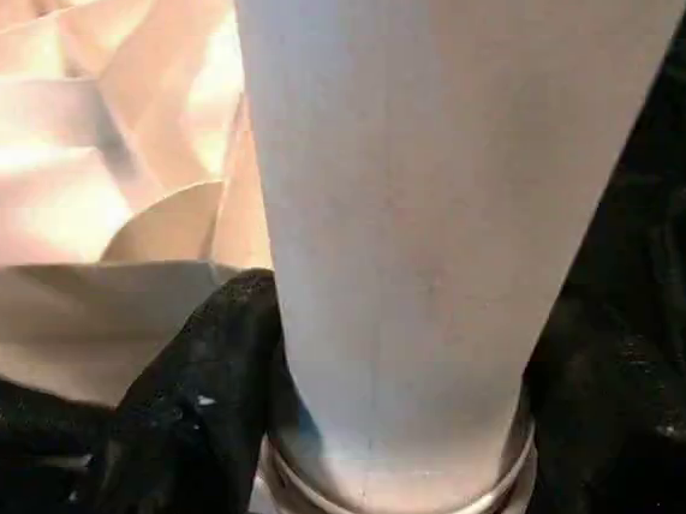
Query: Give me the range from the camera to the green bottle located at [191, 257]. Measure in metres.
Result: can't see any green bottle
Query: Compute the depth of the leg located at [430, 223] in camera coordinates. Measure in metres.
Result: 0.051 metres
